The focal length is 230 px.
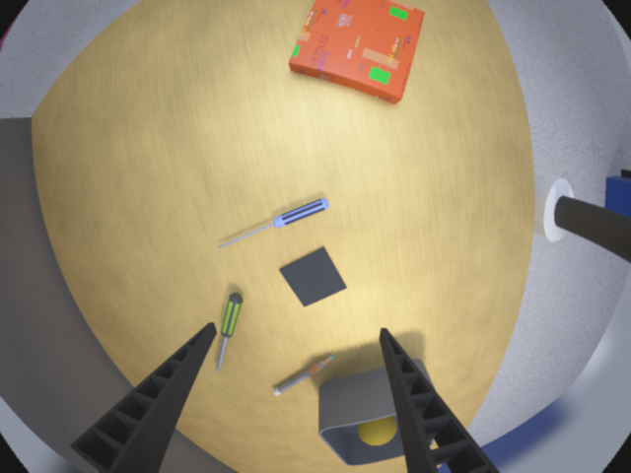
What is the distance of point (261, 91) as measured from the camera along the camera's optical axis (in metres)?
0.178

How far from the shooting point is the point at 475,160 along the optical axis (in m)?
0.192

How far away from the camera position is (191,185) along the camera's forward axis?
205mm

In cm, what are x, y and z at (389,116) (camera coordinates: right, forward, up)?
(6.8, 18.4, 10.9)

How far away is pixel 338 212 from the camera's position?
21.2cm

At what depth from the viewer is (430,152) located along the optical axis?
0.193 m

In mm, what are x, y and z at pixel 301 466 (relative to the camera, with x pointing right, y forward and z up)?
(-42, 436, -676)

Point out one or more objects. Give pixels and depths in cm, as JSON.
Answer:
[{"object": "box", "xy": [360, 45], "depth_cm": 14.6}, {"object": "ball", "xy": [378, 431], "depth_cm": 25.6}, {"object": "pencil", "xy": [302, 375], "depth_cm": 27.1}, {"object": "tile", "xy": [314, 277], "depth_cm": 23.0}, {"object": "screwdriver", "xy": [289, 218], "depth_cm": 20.4}, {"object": "bin", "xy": [358, 407], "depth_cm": 22.7}]

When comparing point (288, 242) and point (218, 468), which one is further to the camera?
point (218, 468)

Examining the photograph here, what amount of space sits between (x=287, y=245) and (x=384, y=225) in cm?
9.6

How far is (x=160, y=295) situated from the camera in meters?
0.246

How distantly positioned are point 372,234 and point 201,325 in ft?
0.777

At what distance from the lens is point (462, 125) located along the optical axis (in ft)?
0.597

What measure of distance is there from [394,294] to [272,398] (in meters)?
0.260

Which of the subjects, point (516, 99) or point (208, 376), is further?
point (208, 376)

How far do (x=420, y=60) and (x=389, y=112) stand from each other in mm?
71

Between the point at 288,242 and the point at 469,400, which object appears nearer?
the point at 288,242

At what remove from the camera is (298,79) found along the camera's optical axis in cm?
17.4
